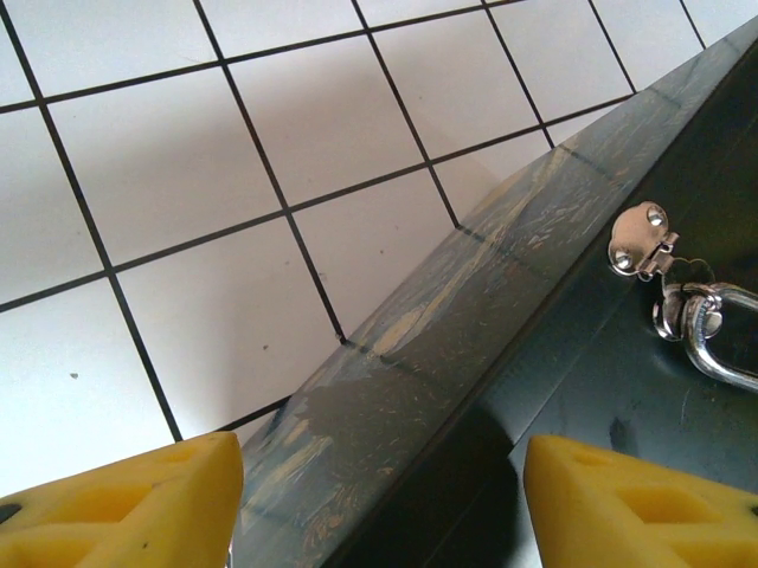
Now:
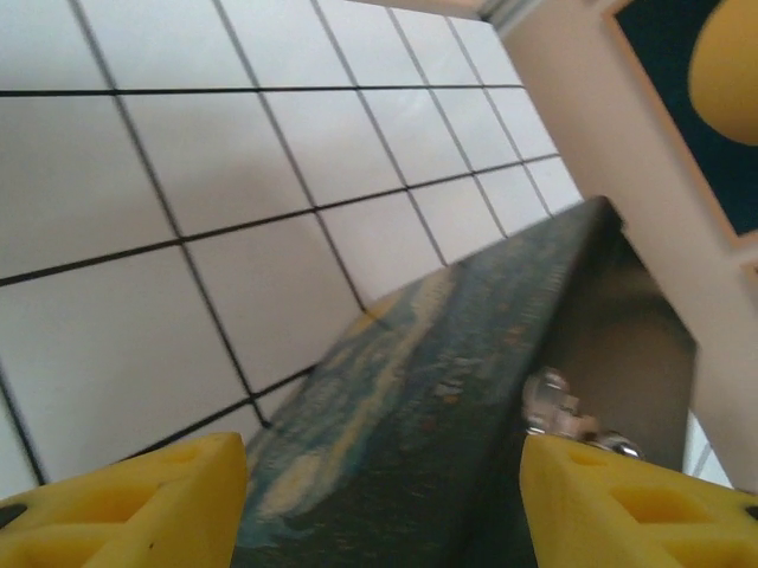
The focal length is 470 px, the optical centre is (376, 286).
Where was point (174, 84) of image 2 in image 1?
out of view
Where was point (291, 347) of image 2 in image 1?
[462, 126]
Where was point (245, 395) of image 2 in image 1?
[423, 160]
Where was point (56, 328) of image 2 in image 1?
[281, 93]
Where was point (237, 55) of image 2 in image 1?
out of view
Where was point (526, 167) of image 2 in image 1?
out of view
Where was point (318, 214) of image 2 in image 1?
[487, 11]
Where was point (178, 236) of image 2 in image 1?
[365, 26]
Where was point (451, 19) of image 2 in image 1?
out of view
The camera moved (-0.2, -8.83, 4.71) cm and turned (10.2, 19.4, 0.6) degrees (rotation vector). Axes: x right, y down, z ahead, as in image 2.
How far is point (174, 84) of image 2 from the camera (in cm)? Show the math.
Match in image 1: out of view, so can't triangulate
Depth ≈ 30.4 cm
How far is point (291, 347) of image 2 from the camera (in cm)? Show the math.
Match in image 1: (462, 126)
Lens distortion: small
With the camera's turn undone = (462, 126) rotated by (-10.2, -19.4, -0.6) degrees = (299, 216)
Parallax in y = 216 − 347 = -131 px
Pixels from centre = 216 − 286 = -70 px
Depth = (focal length × move down − pixels from centre × move ahead) ÷ parallax = (470 × (-8.83) − (-70) × 4.71) ÷ (-131) = (-4150.1 − (-329.7)) ÷ (-131) = -3820.4 ÷ (-131) = 29.2 cm
